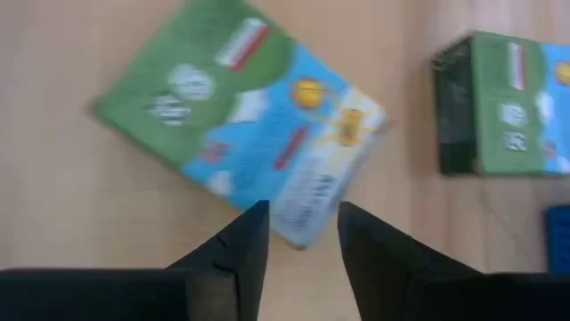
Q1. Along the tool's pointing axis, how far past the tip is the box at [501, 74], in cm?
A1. 5.7

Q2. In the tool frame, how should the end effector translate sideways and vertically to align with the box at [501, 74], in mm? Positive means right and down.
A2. [102, -46]

